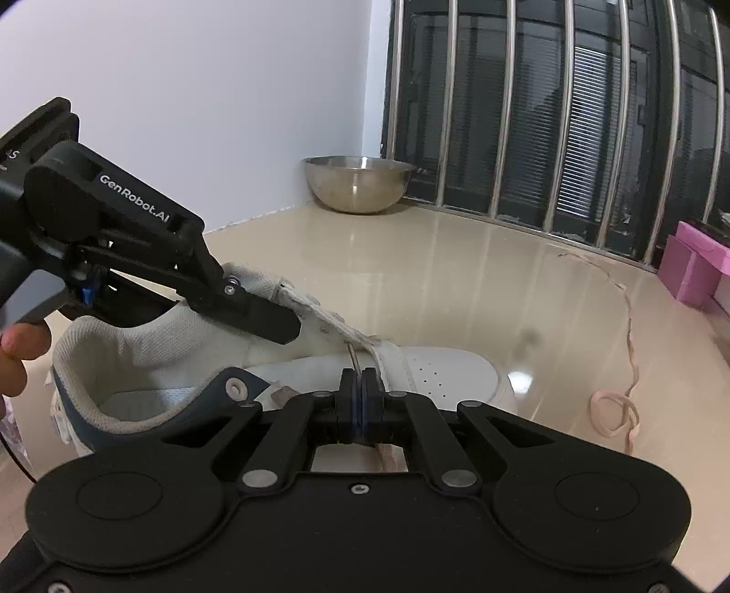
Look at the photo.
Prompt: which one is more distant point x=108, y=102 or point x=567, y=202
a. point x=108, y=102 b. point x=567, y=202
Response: b.

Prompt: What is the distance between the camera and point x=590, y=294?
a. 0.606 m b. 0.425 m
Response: b.

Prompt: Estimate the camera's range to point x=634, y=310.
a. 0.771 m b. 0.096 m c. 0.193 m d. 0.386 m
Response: d.

